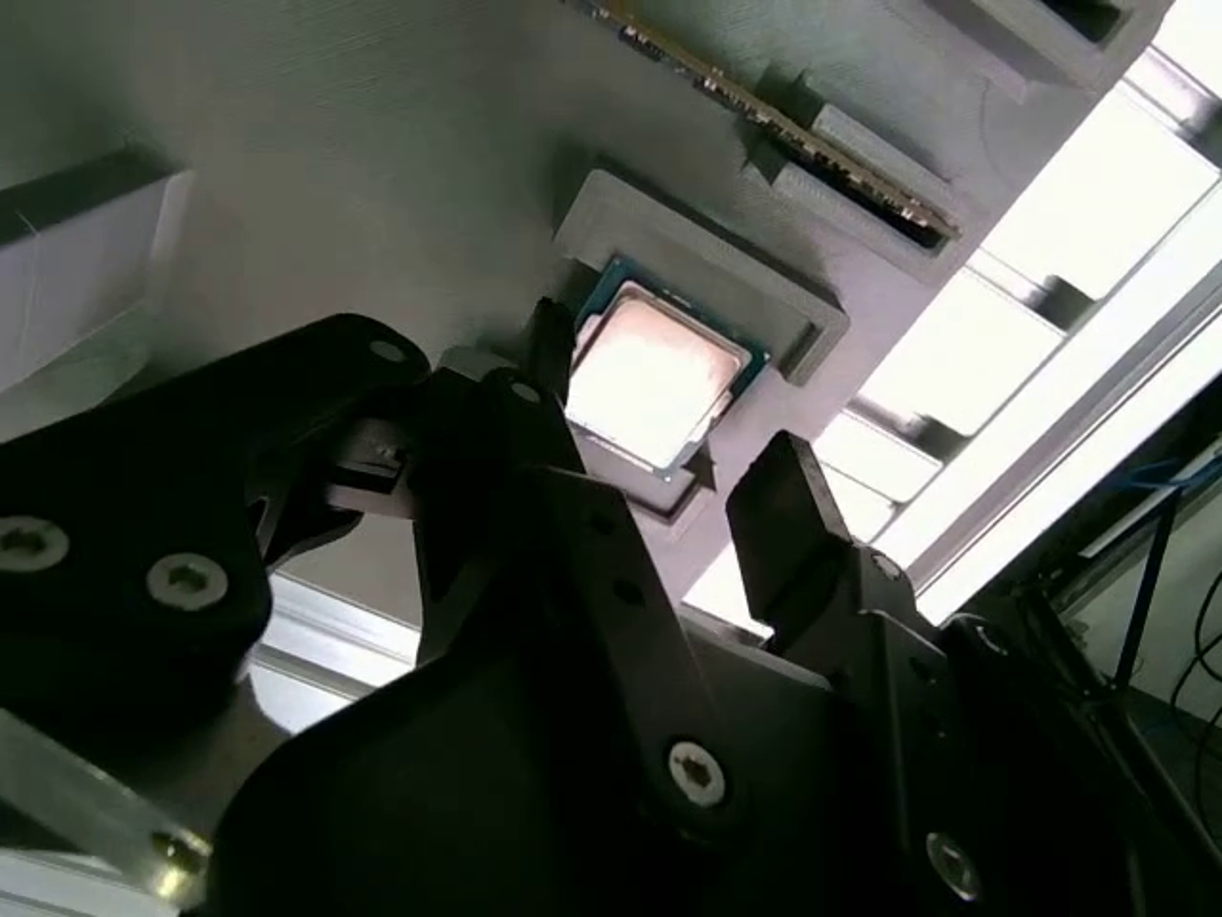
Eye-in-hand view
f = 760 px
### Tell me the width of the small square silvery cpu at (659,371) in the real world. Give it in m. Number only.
0.034

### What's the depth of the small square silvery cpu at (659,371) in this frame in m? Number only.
0.152

